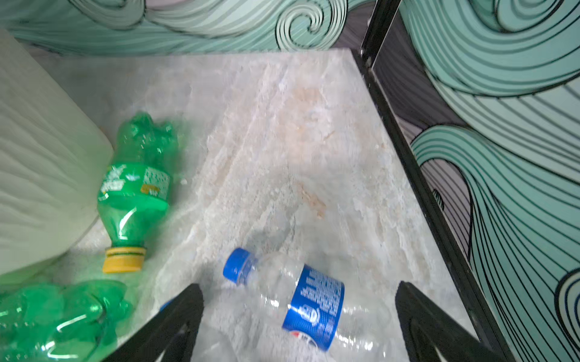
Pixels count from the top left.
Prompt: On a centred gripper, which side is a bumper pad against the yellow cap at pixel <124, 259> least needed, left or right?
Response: Right.

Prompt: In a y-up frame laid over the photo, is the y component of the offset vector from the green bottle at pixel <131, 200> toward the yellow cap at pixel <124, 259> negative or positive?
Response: Negative.

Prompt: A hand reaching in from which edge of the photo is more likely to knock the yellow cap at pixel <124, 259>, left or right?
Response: Left.

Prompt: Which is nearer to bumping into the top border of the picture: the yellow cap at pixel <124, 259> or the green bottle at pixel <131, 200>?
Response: The green bottle.

